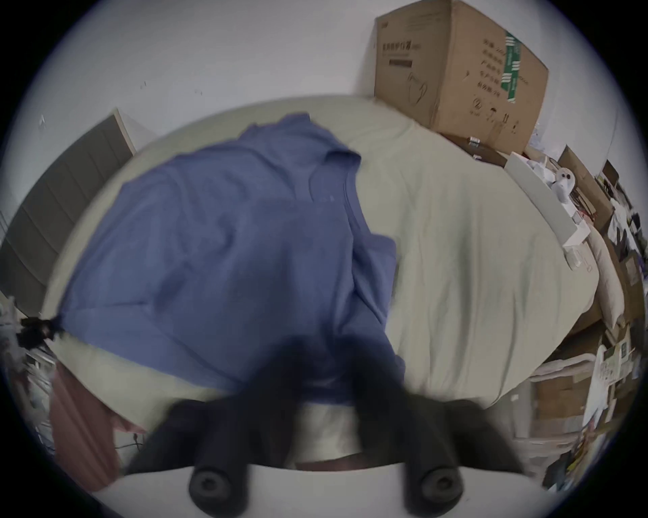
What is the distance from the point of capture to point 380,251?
0.155 meters

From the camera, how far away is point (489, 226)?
208 millimetres

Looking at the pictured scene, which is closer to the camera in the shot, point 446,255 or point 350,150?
point 446,255

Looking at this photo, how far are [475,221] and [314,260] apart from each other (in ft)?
0.773

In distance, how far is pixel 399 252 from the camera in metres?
0.186

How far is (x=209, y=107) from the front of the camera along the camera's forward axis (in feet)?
2.263

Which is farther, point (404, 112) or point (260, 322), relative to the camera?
point (404, 112)

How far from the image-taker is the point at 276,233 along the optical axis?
0.179 m

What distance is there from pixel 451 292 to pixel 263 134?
44.2 cm

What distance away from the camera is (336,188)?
24.0 cm

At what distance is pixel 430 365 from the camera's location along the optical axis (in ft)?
0.411

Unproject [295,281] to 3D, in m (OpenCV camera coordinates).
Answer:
(-0.022, 0.017, 0.144)

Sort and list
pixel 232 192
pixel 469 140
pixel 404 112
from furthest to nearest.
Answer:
pixel 404 112, pixel 469 140, pixel 232 192

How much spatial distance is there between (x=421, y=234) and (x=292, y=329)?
170mm

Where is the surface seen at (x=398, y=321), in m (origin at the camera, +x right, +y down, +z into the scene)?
(0.063, 0.052, 0.147)

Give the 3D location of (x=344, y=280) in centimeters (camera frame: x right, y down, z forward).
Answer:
(1.6, 1.6, 14.2)

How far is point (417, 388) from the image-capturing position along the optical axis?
11.6 cm

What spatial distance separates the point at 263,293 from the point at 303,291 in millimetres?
33

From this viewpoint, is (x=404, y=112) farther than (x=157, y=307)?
Yes

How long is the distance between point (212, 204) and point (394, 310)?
234mm

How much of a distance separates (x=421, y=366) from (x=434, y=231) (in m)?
0.149

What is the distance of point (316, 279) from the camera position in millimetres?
145

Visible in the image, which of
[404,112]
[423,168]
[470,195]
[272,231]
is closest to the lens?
[272,231]
